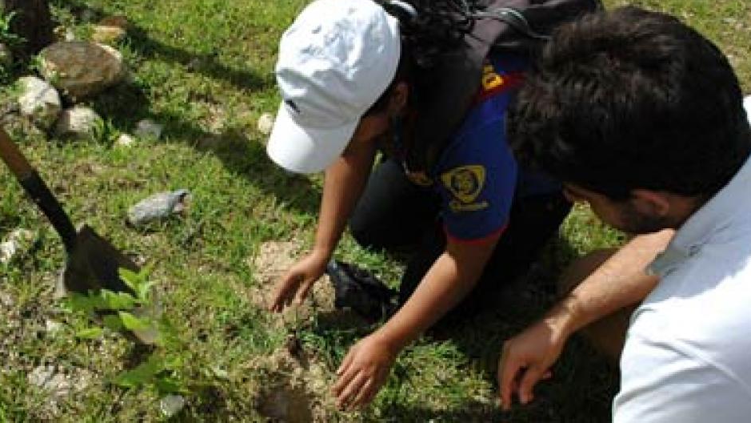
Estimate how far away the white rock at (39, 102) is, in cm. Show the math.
Edges: (39, 78), (39, 127)
Physical size ≈ 18.9 cm
Size in the image = 127 − 78 = 49 px
Focal length ≈ 830 px
Depth = focal length × physical size ÷ size in the image = 830 × 18.9 ÷ 49 = 320.1 cm
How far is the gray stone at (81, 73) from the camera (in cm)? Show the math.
Edges: (38, 68), (126, 68)
Physical size ≈ 34.9 cm
Size in the image = 126 − 38 = 88 px
Depth = focal length × physical size ÷ size in the image = 830 × 34.9 ÷ 88 = 329.2 cm
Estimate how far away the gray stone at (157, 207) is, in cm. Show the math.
Edges: (126, 216), (188, 195)
Physical size ≈ 22.7 cm
Size in the image = √((188 − 126)² + (216 − 195)²) = 65 px
Depth = focal length × physical size ÷ size in the image = 830 × 22.7 ÷ 65 = 289.9 cm
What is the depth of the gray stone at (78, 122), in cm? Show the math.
Edges: (56, 123), (101, 123)
Physical size ≈ 17.1 cm
Size in the image = 101 − 56 = 45 px
Depth = focal length × physical size ÷ size in the image = 830 × 17.1 ÷ 45 = 315.4 cm
